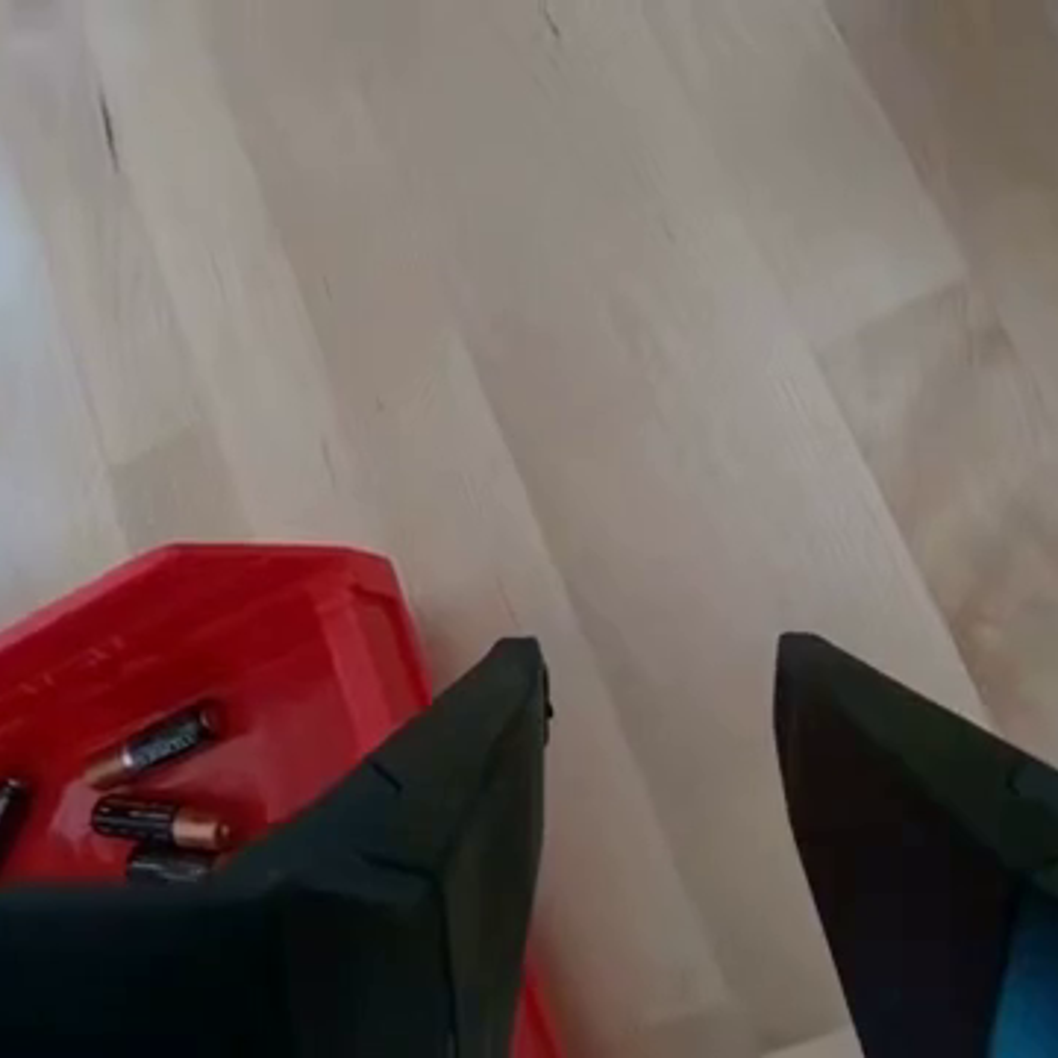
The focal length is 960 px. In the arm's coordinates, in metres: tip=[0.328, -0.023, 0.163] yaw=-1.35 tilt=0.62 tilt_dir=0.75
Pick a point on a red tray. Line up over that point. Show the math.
Red tray: pixel (263, 630)
Where the gripper would land: (810, 690)
Error right in the image ≈ -0.151 m
Error up in the image ≈ 0.016 m
Image right, in the arm's axes = (cos(yaw), sin(yaw)) = (cos(-1.35), sin(-1.35)) = (0.219, -0.976)
Image up, in the arm's axes = (-sin(yaw), cos(yaw)) = (0.976, 0.219)
Move = error right × image right + error up × image up = -0.151 × (0.219, -0.976) + 0.016 × (0.976, 0.219) = (-0.017, 0.151) m
New position = tip + move = (0.328, -0.023) + (-0.017, 0.151) = (0.311, 0.128) m
Length of the move = √((-0.017)² + 0.151²) = 0.152 m
Lined up already (within 0.02 m)? 0.152 ≥ 0.02, so no
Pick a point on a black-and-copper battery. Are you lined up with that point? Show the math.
Black-and-copper battery: pixel (183, 733)
Where the gripper would land: (810, 690)
Error right in the image ≈ -0.196 m
Error up in the image ≈ -0.014 m
Image right, in the arm's axes = (cos(yaw), sin(yaw)) = (cos(-1.35), sin(-1.35)) = (0.219, -0.976)
Image up, in the arm's axes = (-sin(yaw), cos(yaw)) = (0.976, 0.219)
Move = error right × image right + error up × image up = -0.196 × (0.219, -0.976) + (-0.014) × (0.976, 0.219) = (-0.057, 0.188) m
New position = tip + move = (0.328, -0.023) + (-0.057, 0.188) = (0.271, 0.165) m
Length of the move = √((-0.057)² + 0.188²) = 0.196 m
Lined up (within 0.02 m)? 0.196 ≥ 0.02, so no
